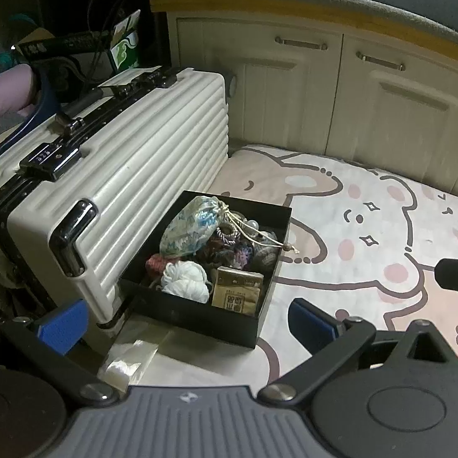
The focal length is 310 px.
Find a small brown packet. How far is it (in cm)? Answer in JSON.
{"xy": [237, 293], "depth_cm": 34.8}
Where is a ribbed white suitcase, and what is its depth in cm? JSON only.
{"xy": [114, 170], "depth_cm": 33.5}
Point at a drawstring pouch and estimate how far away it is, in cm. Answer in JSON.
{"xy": [189, 231], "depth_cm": 37.1}
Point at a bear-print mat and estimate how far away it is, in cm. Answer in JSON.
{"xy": [397, 241], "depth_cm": 46.2}
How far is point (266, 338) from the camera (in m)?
0.360
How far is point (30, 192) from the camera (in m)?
0.315
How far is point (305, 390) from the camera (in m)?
0.060
